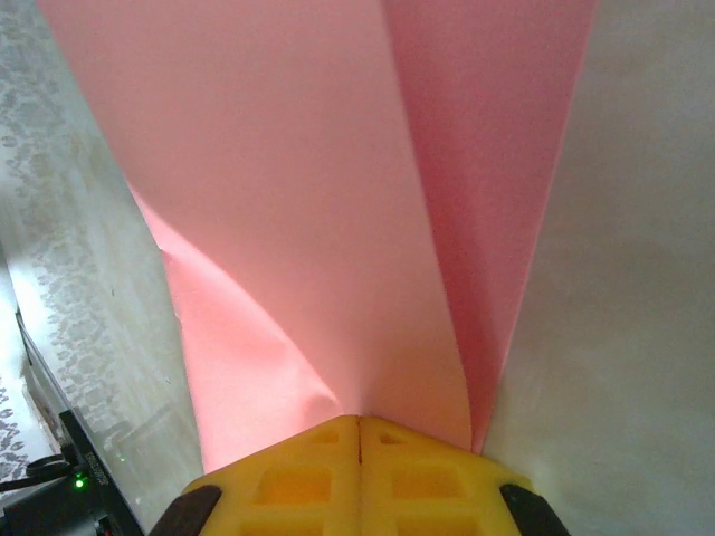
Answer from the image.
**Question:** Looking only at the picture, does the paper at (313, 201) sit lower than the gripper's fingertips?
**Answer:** no

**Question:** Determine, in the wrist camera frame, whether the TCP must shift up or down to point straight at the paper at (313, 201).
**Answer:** up

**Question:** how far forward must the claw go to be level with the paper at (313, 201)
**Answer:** 0.5 inches

